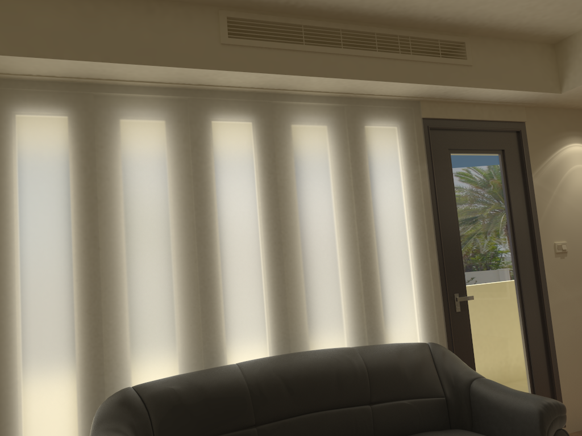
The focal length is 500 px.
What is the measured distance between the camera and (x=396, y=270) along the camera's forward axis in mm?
3507

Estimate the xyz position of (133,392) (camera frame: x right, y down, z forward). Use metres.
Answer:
(-0.81, 0.90, 2.59)

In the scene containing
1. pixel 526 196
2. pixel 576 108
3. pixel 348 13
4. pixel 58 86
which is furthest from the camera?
pixel 576 108

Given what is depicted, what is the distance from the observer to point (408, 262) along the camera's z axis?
11.6ft

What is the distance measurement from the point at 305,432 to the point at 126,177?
5.73ft

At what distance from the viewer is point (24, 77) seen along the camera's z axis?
9.22 ft

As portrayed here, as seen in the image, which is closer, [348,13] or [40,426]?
[40,426]

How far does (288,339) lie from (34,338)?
4.72 feet

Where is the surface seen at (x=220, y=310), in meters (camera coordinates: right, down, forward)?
(-0.42, 0.56, 3.04)

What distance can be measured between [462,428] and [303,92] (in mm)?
2332

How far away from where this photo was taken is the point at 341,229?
11.2 ft

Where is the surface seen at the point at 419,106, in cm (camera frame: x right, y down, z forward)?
(95, -83, 376)

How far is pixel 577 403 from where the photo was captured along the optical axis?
3.94 metres

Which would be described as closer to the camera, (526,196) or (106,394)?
(106,394)

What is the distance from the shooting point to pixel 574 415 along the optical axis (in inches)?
154

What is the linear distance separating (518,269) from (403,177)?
1.24m

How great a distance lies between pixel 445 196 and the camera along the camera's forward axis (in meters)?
3.78

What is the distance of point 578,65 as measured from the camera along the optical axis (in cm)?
375

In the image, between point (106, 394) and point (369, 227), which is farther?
point (369, 227)

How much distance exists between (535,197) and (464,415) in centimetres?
196

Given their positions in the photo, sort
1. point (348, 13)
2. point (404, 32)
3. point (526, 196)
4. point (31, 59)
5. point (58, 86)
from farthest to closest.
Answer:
point (526, 196), point (404, 32), point (348, 13), point (58, 86), point (31, 59)

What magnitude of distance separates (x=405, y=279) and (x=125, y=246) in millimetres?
1877

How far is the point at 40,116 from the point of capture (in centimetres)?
283
